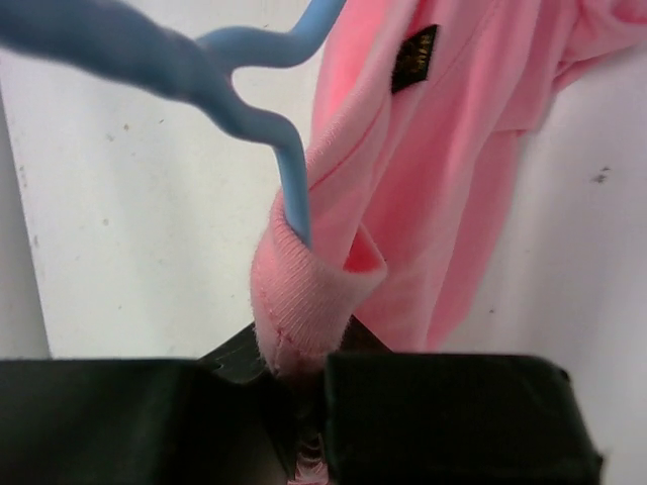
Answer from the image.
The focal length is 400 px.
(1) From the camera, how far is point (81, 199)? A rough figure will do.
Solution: 0.43 meters.
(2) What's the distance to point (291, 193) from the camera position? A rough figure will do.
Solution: 0.09 meters.
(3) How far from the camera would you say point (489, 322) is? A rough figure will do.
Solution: 0.25 meters.
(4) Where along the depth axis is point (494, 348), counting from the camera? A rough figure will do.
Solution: 0.26 meters.
